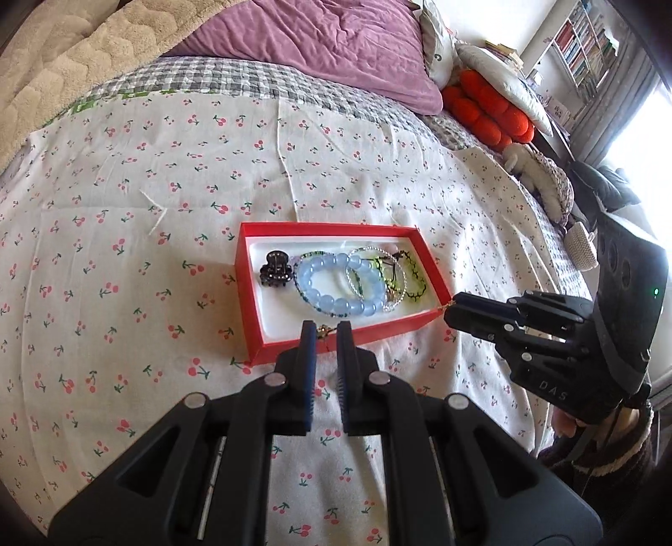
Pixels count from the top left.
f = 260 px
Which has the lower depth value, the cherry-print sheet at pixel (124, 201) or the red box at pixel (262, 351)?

red box

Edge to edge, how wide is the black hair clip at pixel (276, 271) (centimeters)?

2.2

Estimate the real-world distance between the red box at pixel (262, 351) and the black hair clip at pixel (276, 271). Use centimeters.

5.6

